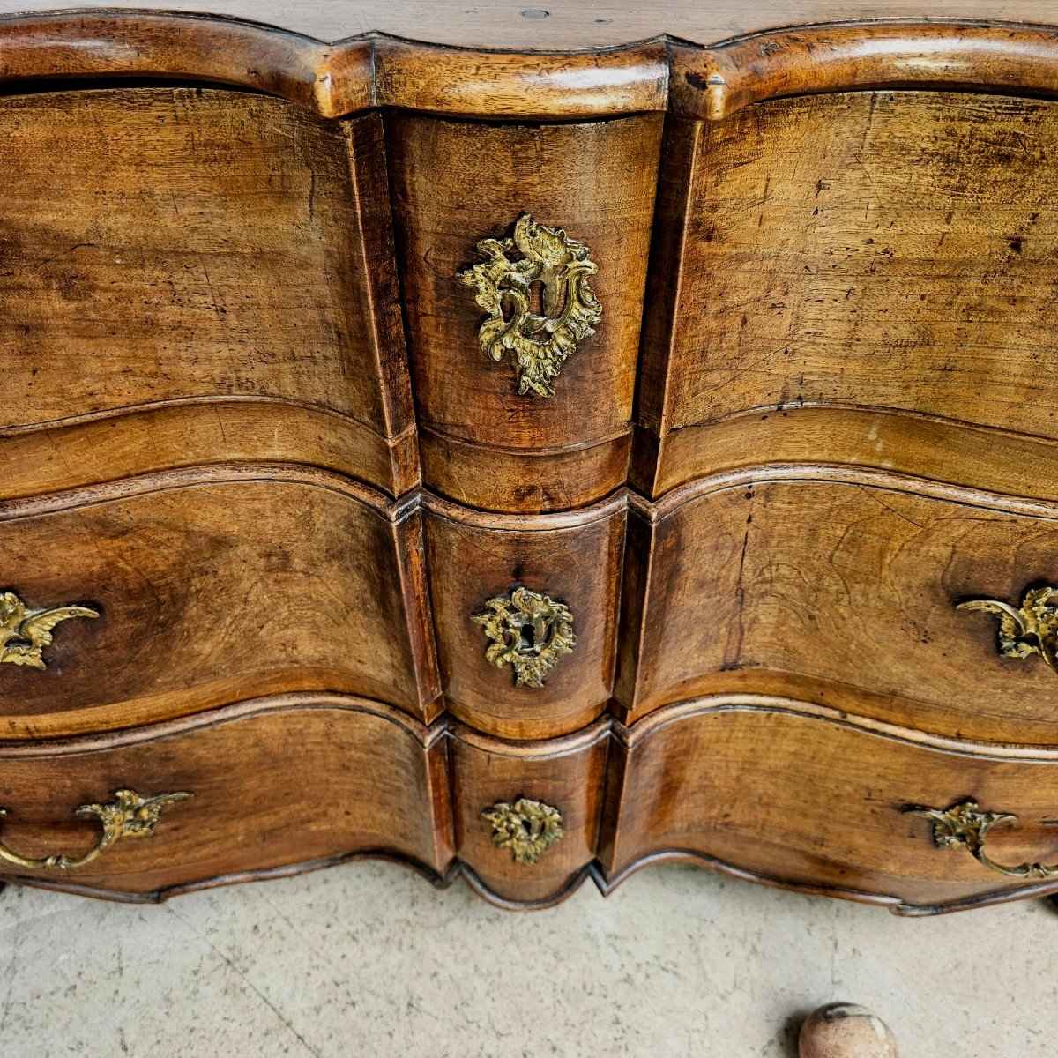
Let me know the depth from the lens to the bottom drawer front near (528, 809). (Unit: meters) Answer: about 1.198 metres
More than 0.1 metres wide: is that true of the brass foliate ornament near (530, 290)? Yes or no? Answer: no
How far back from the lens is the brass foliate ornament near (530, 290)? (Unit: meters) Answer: about 0.853 metres
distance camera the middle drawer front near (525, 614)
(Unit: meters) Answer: about 1.032 metres
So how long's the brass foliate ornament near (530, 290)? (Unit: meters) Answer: about 0.113 metres
